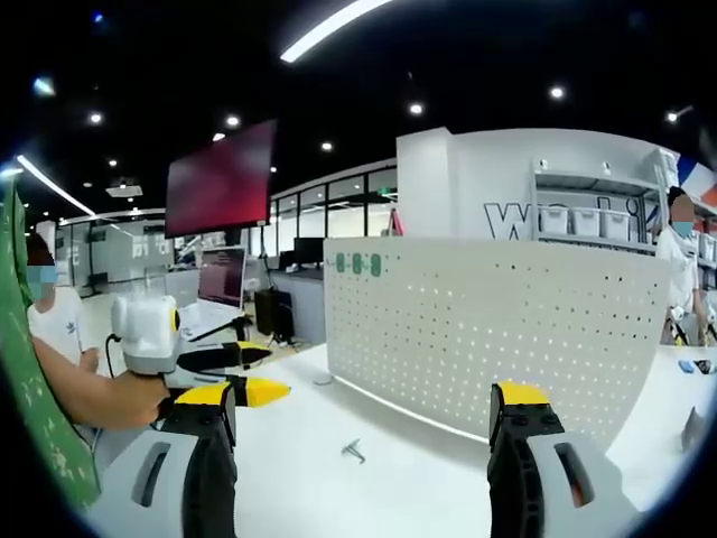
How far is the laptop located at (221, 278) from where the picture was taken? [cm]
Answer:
81.2 centimetres.
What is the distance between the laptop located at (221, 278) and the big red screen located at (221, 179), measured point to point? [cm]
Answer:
37.9 centimetres.
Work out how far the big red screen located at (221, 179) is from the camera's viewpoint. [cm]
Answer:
65.2 centimetres.
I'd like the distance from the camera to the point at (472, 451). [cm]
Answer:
31.3 centimetres.
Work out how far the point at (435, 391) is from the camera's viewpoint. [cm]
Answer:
40.1 centimetres.
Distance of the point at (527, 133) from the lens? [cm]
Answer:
186.7 centimetres.
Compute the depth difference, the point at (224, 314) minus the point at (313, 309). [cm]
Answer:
-171.0 centimetres.
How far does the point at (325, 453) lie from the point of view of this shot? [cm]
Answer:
33.5 centimetres.
